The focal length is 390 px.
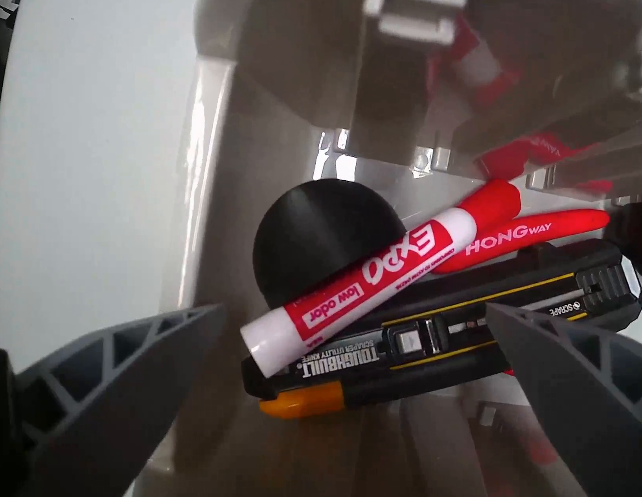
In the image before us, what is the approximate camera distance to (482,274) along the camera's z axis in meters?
0.146

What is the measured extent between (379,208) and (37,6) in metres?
0.208

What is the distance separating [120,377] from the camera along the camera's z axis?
0.235 feet

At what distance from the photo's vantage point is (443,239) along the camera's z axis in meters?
0.138

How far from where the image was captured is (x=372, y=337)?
141 millimetres

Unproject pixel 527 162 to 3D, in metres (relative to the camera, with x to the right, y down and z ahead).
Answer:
(0.074, -0.030, 0.127)

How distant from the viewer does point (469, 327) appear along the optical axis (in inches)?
5.52

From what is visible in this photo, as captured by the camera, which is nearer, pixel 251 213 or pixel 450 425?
pixel 251 213

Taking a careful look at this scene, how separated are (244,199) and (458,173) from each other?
0.093 m

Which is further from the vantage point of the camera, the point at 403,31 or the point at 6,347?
the point at 6,347

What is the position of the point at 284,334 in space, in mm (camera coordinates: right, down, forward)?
(-12, 29, 131)

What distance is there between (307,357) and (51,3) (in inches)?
8.45

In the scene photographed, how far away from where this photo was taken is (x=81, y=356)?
0.249 feet

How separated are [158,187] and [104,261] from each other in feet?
0.147

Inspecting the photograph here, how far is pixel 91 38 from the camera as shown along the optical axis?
170 millimetres

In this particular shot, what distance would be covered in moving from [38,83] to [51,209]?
0.065m

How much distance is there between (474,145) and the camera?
0.120 m

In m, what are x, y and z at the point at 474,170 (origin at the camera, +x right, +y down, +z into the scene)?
(0.063, -0.032, 0.150)

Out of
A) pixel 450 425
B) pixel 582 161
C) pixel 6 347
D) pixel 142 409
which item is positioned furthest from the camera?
pixel 6 347

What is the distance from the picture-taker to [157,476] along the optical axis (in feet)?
0.377

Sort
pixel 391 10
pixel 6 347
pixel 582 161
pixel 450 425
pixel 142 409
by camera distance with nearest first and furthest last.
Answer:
pixel 391 10 → pixel 142 409 → pixel 582 161 → pixel 450 425 → pixel 6 347

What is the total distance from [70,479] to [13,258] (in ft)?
0.579

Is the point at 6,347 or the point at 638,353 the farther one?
the point at 6,347
